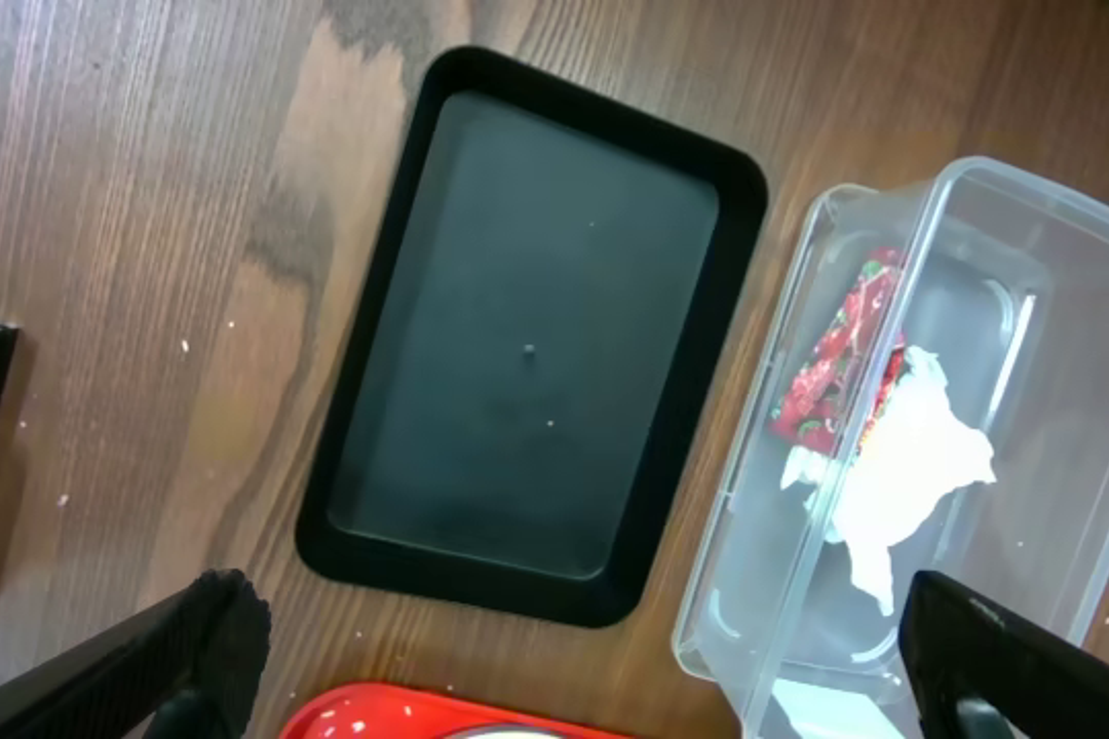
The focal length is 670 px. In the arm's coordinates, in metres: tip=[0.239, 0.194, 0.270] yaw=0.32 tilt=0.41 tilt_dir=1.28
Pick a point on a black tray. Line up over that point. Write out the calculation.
Black tray: pixel (532, 352)
Where the gripper would land: (459, 370)
Gap right in the picture ≈ 0.040 m
Gap up in the picture ≈ 0.010 m
Picture right, in the arm's axes = (cos(yaw), sin(yaw)) = (cos(0.32), sin(0.32)) = (0.949, 0.315)
Picture up, in the arm's axes = (-sin(yaw), cos(yaw)) = (-0.315, 0.949)
Move = gap right * picture right + gap up * picture up = 0.040 * (0.949, 0.315) + 0.010 * (-0.315, 0.949) = (0.035, 0.022) m
Target = tip + move = (0.239, 0.194) + (0.035, 0.022) = (0.274, 0.216) m
Length of the move = sqrt(0.035^2 + 0.022^2) = 0.041 m
Lined up before the move (within 0.02 m)? 0.041 >= 0.02, so no
